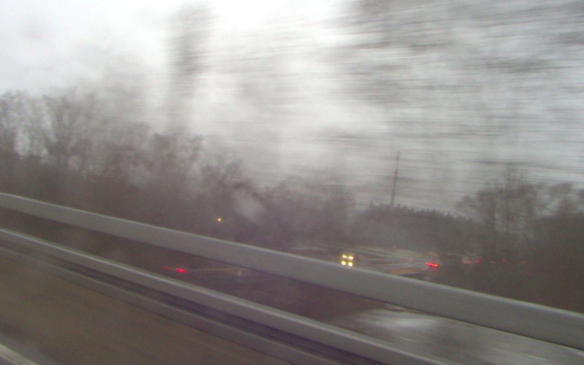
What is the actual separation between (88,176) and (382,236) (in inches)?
257

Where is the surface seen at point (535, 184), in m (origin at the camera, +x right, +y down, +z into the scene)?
(3.31, 0.04, 6.02)

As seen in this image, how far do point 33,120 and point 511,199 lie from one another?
1192 centimetres

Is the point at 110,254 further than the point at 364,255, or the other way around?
the point at 110,254

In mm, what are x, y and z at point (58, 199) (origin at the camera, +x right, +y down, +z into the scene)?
(-6126, 415, 10539)

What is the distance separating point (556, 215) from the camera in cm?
748

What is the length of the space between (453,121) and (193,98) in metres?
9.64

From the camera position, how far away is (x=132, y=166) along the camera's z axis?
369 inches

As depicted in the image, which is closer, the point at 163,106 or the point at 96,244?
the point at 96,244

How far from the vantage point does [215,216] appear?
7.30 metres

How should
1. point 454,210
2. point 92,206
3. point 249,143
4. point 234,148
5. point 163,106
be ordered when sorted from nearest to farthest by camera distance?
1. point 454,210
2. point 234,148
3. point 249,143
4. point 92,206
5. point 163,106

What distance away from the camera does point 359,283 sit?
5.92m

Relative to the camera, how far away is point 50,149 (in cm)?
1060

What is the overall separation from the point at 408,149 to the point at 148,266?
16.5ft

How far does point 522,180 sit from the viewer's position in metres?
6.01

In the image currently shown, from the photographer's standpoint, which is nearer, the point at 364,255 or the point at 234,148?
the point at 364,255

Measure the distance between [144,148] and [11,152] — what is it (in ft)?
16.8

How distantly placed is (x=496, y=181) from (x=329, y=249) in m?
2.71

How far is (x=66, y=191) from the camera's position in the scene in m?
9.54

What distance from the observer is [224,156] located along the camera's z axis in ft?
26.0

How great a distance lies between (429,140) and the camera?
6168mm

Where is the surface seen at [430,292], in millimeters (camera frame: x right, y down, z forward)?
(1993, 1544, 6197)

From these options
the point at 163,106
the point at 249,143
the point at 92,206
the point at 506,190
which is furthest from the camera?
the point at 163,106
